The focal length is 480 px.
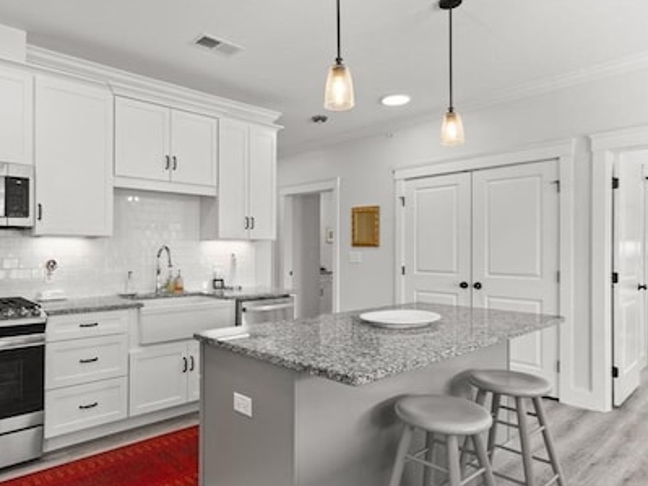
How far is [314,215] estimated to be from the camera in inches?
271

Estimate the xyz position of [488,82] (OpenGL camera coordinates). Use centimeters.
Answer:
(133, 132, -407)

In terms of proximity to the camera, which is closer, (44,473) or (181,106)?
(44,473)

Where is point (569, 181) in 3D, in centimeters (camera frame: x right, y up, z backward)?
(195, 49, -401)

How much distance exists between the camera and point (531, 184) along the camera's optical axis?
422cm

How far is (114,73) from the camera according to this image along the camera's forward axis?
3.47 m

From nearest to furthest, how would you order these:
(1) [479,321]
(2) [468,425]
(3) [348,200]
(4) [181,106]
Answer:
(2) [468,425] < (1) [479,321] < (4) [181,106] < (3) [348,200]

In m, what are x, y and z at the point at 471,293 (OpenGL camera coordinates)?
(1.36, -0.47, -4.56)

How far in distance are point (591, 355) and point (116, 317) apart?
11.9 feet

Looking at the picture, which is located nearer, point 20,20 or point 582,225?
point 20,20

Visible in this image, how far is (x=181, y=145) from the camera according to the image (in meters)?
3.86

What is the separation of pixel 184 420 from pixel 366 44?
9.93ft

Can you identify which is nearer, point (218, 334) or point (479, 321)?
point (218, 334)

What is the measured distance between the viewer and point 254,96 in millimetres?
4262

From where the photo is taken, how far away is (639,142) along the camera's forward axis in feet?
12.1

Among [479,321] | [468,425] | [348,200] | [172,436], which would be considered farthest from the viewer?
[348,200]

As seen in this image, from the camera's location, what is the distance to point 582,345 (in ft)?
13.0

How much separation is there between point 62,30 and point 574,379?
4538 mm

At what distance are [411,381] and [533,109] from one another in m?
3.02

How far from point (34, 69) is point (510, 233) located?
3918 millimetres

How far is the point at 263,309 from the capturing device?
13.5ft

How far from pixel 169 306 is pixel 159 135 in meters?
1.37

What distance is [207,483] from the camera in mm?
2063
